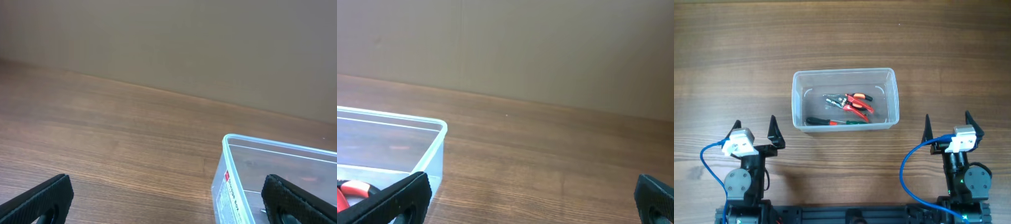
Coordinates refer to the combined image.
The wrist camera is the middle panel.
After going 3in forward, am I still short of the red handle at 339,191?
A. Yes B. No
A
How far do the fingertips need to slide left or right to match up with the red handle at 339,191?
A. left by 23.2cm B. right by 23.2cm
A
